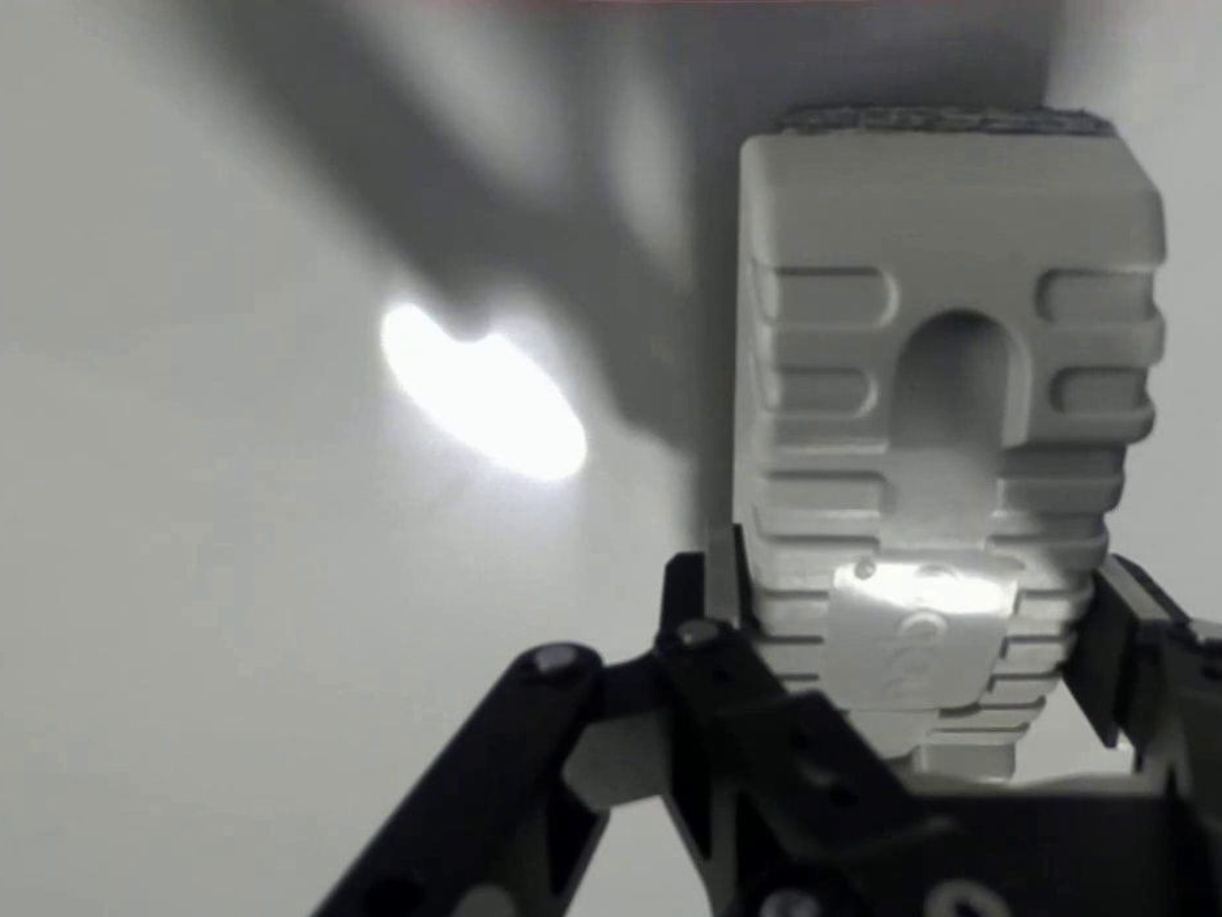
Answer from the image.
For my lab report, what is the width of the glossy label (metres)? Around 0.029 m across.
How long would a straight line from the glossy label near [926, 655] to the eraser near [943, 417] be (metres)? Approximately 0.042 m.
